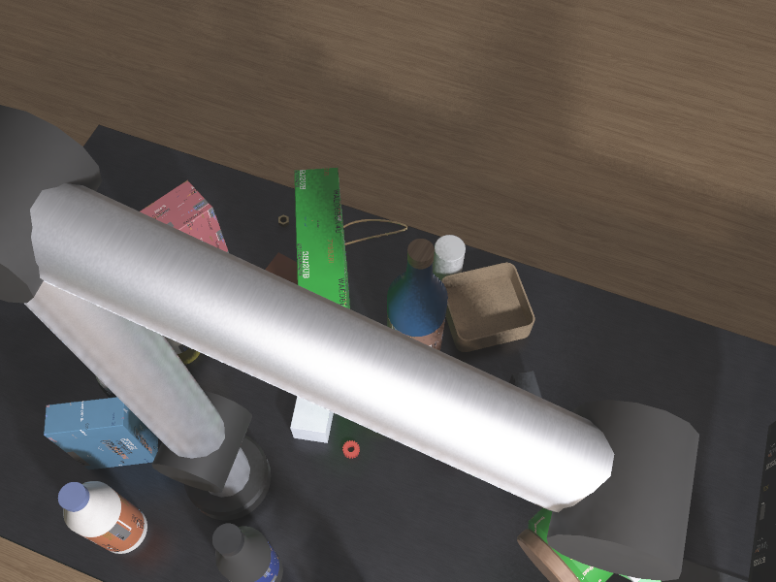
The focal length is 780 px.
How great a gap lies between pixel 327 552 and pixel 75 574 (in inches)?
40.73

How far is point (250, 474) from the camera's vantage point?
102.6 cm

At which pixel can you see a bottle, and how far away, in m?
[418, 298], 0.934 m

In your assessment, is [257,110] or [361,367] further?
[257,110]

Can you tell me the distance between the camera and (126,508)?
94.9 cm

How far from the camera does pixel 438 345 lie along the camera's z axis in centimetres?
106.2

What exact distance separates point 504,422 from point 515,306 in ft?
2.310

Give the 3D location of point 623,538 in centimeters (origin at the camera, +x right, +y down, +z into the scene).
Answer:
(14.0, 14.8, 46.8)

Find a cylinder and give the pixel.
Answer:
(448,256)

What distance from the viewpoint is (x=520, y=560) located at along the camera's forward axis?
3.316 feet

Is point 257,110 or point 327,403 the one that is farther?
point 257,110

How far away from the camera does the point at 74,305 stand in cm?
54.9

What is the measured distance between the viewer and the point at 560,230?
7.230 ft

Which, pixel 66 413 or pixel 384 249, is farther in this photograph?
pixel 384 249

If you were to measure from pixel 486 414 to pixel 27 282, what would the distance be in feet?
0.941

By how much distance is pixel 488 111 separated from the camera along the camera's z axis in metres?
2.403

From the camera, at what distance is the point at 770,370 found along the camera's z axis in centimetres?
113.3

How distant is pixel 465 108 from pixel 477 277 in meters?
1.341

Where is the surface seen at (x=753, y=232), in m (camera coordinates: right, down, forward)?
(1.024, -0.165, 2.201)
